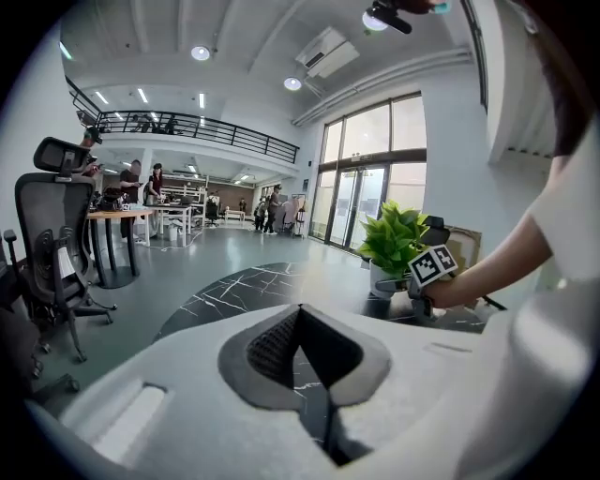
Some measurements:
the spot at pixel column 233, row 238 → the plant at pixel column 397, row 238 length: 12.2 feet
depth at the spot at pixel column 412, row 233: 1.0 feet
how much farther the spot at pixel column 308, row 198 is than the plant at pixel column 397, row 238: 14.7 feet
